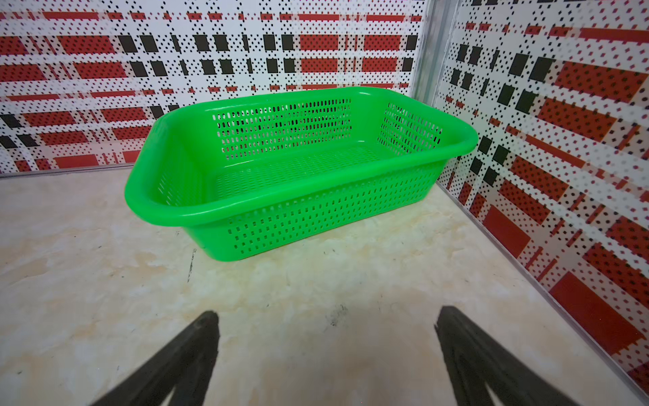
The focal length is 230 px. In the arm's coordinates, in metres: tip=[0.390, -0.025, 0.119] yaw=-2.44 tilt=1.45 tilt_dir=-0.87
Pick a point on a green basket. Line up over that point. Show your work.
Green basket: at (175, 209)
Where the gripper would land: below the image
Offset right in the image ≈ -0.115 m
Offset up in the image ≈ 0.088 m
Image right, in the arm's axes = (cos(yaw), sin(yaw)) = (cos(-2.44), sin(-2.44)) = (-0.764, -0.645)
Image up, in the arm's axes = (-sin(yaw), cos(yaw)) = (0.645, -0.764)
Move = offset right × image right + offset up × image up = -0.115 × (-0.764, -0.645) + 0.088 × (0.645, -0.764) = (0.145, 0.007) m
Target = tip + move = (0.390, -0.025) + (0.145, 0.007) = (0.535, -0.018) m
Length of the move = √(0.145² + 0.007²) = 0.145 m
Lined up before moving (within 0.02 m)? 0.145 ≥ 0.02, so no
